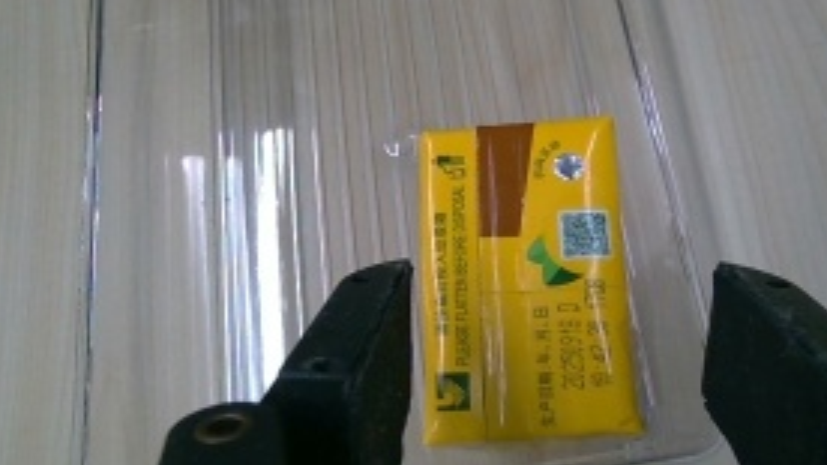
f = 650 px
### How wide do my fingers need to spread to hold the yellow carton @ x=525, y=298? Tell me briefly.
Around 0.038 meters, I'd say.

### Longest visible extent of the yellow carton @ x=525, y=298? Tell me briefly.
Maybe 0.060 meters.

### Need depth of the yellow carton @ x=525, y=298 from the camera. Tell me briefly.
It's about 0.122 meters away.

